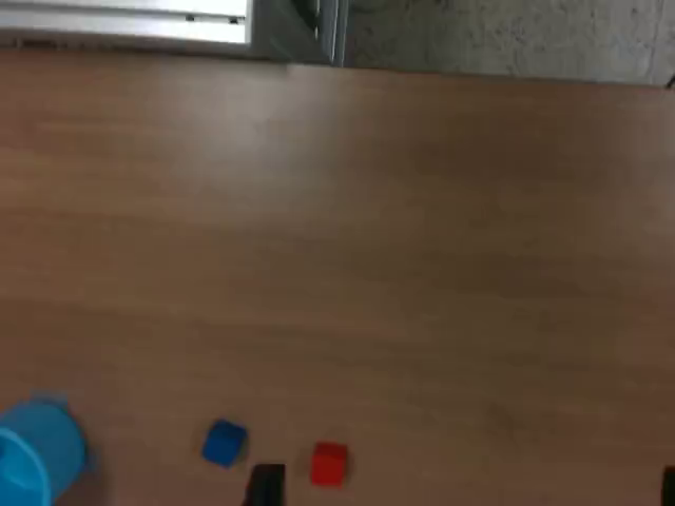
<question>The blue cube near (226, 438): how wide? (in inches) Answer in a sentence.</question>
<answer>Side to side, the width of the blue cube near (226, 438) is about 1.1 inches.</answer>
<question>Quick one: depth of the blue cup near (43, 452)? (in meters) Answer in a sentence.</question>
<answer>The blue cup near (43, 452) lies at roughly 0.491 meters from the camera.</answer>
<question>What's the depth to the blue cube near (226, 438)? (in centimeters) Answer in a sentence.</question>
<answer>Along the camera's viewing axis, the blue cube near (226, 438) is 51.8 centimeters out.</answer>
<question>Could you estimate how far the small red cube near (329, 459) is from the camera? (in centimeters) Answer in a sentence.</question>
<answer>Relative to the camera, the small red cube near (329, 459) sits at a depth of 50.9 centimeters.</answer>
